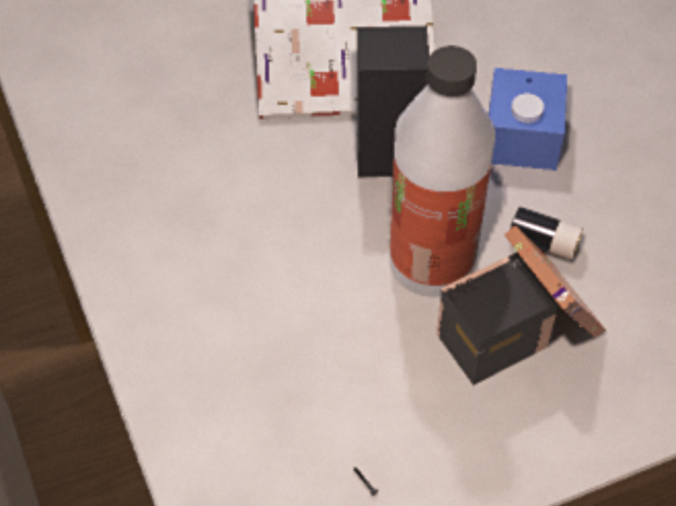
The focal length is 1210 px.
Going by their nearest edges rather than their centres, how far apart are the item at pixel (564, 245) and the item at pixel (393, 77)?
around 84 mm
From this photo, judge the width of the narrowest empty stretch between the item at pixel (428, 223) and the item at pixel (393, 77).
around 49 mm
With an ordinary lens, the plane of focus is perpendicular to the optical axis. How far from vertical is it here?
around 54 degrees
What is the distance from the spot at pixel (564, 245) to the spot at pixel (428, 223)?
around 128 mm
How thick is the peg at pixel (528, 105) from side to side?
around 24 mm
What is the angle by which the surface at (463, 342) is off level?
around 90 degrees
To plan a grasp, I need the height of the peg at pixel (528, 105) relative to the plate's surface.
around 6 mm
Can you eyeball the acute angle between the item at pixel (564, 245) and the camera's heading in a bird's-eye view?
around 65 degrees
